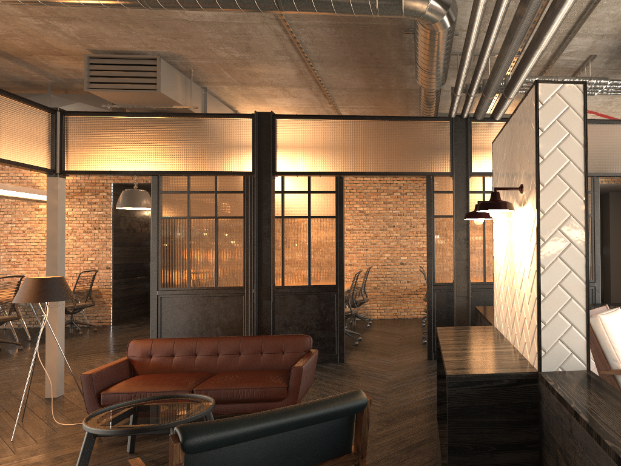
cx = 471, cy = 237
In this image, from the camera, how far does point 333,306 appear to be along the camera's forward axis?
6112 mm

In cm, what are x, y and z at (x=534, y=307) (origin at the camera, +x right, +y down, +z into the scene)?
(29, 32, 229)

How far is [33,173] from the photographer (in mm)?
9251

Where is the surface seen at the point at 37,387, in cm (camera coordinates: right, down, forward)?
(-441, 152, 514)

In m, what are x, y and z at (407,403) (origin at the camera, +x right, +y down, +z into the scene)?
(-0.55, 1.46, 4.48)

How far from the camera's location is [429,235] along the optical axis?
622 cm

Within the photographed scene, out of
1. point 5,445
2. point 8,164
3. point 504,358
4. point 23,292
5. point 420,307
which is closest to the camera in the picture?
point 504,358

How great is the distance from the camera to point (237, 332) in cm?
599

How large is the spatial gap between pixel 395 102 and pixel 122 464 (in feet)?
14.1

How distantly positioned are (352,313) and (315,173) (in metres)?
2.67

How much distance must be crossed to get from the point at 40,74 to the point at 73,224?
5580 mm

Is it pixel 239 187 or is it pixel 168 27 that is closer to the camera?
pixel 168 27

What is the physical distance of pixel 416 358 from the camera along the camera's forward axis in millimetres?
6301

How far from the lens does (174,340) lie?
14.0 feet

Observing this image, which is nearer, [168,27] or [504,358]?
[504,358]

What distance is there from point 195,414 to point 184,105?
10.1 ft

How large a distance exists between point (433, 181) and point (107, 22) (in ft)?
11.4

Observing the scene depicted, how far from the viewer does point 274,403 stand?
3869 millimetres

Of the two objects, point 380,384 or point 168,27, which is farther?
point 380,384

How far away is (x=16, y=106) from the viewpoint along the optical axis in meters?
4.37

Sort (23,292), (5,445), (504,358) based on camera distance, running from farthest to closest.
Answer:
(23,292)
(5,445)
(504,358)

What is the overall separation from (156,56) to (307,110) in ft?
6.65

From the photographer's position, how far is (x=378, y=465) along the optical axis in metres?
3.20
